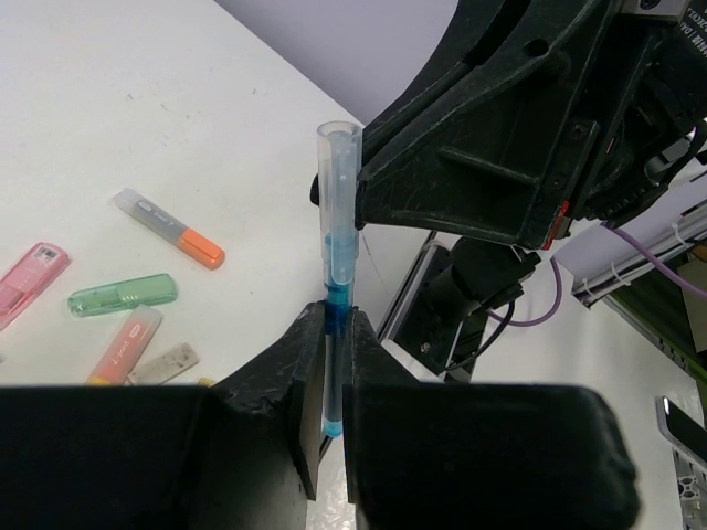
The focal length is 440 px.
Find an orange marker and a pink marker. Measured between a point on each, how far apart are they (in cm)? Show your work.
Orange marker: at (188, 240), depth ≈ 42.8 cm
Pink marker: at (42, 264), depth ≈ 35.4 cm
Offset across the image ≈ 9.6 cm
Depth offset = 42.8 − 35.4 = 7.4 cm
Total distance = √(offset across the image² + depth offset²) = √(9.6² + 7.4²) = 12.1 cm
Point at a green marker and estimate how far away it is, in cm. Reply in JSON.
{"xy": [156, 289], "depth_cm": 39.1}
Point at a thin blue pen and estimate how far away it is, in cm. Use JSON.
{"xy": [339, 144], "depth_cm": 10.7}
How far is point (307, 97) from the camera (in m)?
0.68
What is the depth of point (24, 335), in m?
0.33
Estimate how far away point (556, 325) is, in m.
0.70
